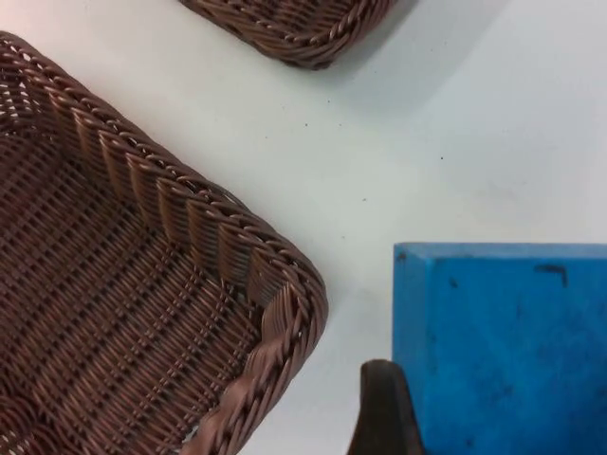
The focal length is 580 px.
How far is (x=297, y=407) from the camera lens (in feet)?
1.087

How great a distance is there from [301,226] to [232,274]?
0.193 feet

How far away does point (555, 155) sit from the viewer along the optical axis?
14.69 inches

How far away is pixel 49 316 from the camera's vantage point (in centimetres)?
34.7

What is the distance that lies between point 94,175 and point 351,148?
0.549ft

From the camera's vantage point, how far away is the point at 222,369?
330 millimetres

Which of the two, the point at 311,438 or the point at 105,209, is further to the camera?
the point at 105,209

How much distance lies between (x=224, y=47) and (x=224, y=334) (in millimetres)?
208

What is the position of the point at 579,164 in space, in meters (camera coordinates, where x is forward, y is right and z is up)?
(0.370, 0.176, 0.050)

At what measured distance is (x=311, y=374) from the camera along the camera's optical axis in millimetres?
337

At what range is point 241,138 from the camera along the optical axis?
0.390 meters

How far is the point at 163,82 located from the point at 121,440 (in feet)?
0.782

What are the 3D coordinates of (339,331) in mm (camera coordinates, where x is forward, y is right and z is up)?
(344, 22, -52)

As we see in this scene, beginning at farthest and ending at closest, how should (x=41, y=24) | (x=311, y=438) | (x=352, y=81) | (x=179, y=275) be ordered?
(x=41, y=24) → (x=352, y=81) → (x=179, y=275) → (x=311, y=438)

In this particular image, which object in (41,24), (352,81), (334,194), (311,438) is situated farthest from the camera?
(41,24)

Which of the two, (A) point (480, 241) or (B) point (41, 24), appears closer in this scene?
(A) point (480, 241)

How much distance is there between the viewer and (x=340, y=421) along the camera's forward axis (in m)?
0.328

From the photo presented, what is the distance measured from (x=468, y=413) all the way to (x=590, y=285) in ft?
0.093

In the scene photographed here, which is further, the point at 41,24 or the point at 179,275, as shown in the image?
the point at 41,24

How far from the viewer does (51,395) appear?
1.090ft

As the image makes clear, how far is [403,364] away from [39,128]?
351mm

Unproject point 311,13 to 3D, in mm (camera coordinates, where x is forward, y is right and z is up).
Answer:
(403, 6, 160)

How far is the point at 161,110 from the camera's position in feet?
1.316
